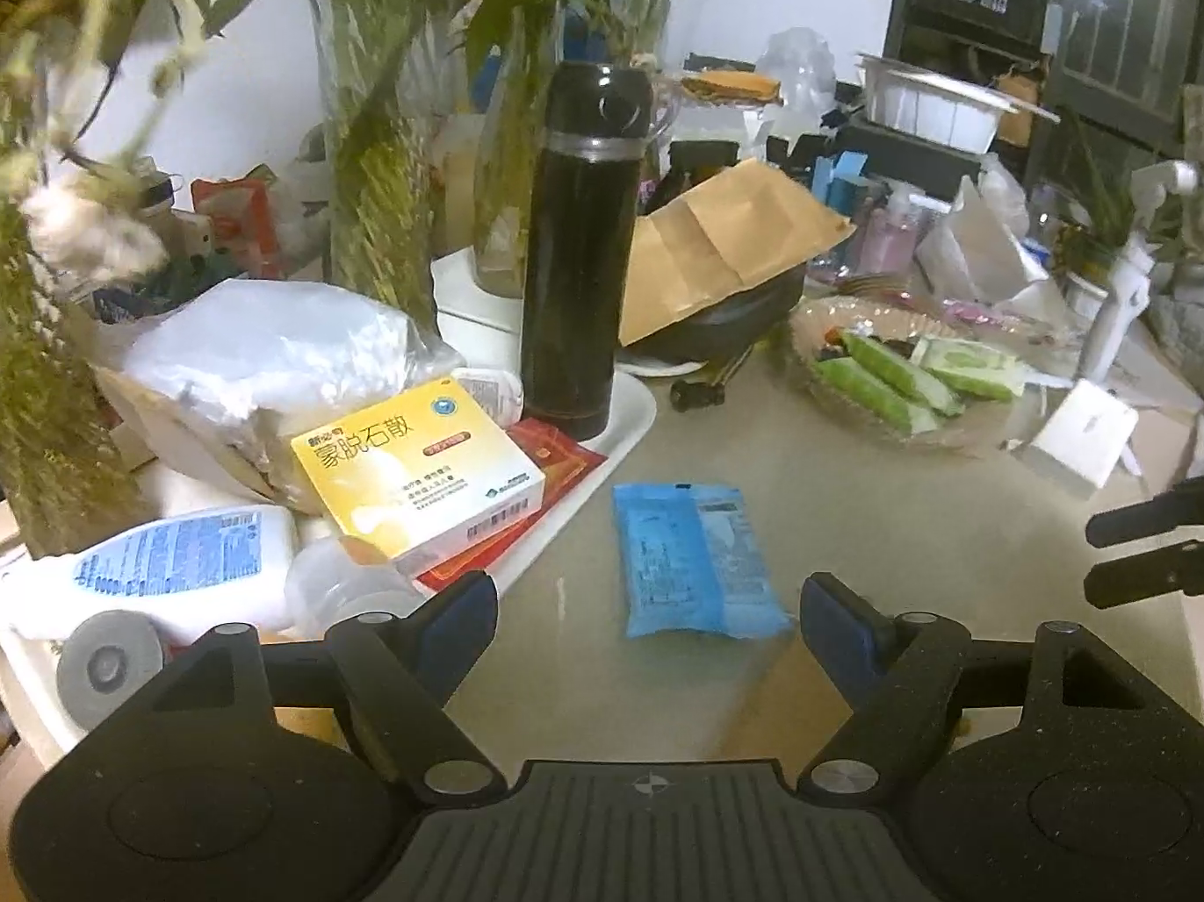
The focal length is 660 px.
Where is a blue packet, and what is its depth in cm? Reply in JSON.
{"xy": [695, 561], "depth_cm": 33.9}
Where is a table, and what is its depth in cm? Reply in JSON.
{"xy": [875, 499], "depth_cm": 43.9}
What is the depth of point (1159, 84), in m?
1.463
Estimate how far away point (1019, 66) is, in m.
1.097
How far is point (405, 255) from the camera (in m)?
0.416
